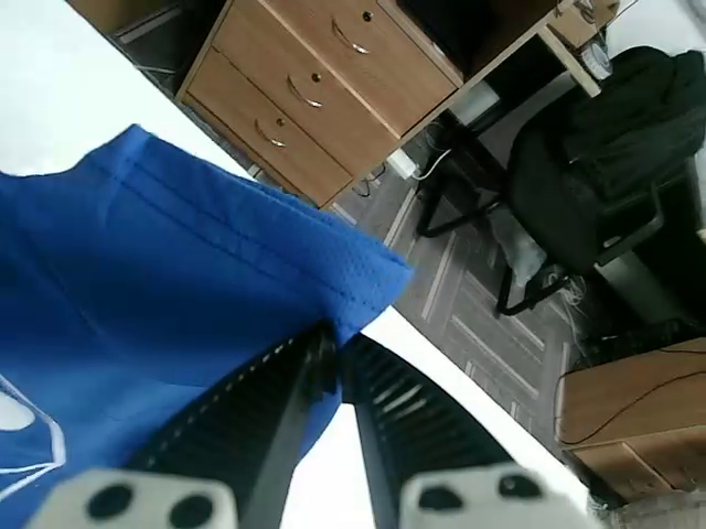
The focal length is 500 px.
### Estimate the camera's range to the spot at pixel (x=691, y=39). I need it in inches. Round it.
76 in from the camera.

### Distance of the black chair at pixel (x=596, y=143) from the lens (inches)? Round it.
It's about 75 in away.

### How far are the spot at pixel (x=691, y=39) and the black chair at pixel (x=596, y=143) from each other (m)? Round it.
About 0.58 m, straight-line.

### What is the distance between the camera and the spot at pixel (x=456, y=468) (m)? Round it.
Roughly 0.08 m from the viewpoint.

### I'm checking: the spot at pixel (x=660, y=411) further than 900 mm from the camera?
yep

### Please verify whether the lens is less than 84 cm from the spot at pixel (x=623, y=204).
nope

